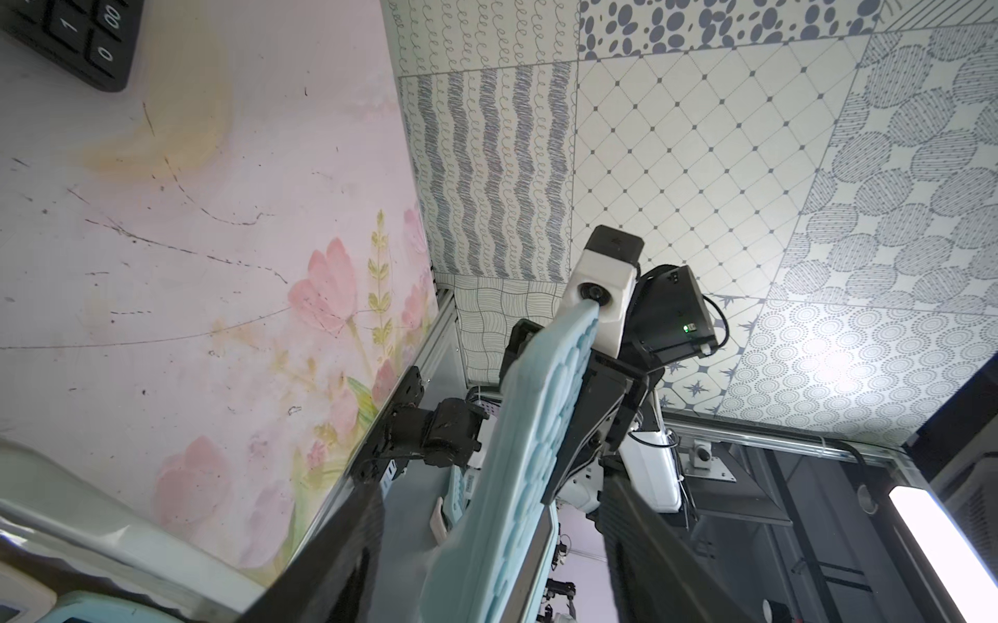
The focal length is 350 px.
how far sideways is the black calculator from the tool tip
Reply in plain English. Approximately 219 mm to the left.
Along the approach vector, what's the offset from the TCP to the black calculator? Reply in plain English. Approx. 167 mm.
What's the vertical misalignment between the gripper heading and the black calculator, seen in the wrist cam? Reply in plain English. Estimate: 125 mm up.
